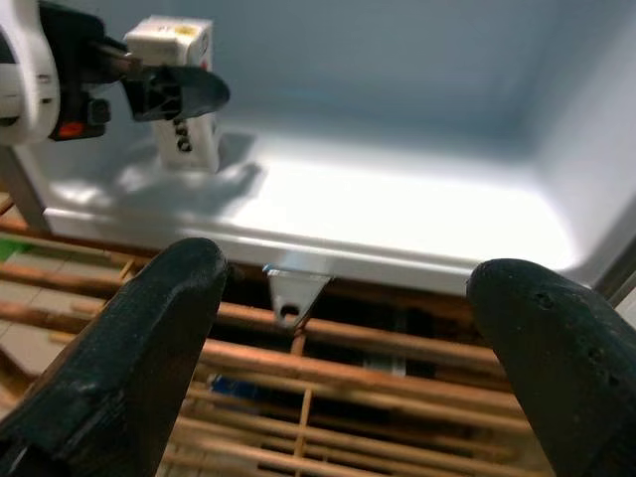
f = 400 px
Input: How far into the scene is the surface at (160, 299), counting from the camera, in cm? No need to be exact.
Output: 7
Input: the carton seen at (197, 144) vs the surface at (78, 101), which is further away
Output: carton seen at (197, 144)
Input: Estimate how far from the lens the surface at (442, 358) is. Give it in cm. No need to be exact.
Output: 23
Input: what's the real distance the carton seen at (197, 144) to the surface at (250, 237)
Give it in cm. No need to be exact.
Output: 8
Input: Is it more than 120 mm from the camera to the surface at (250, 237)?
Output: Yes
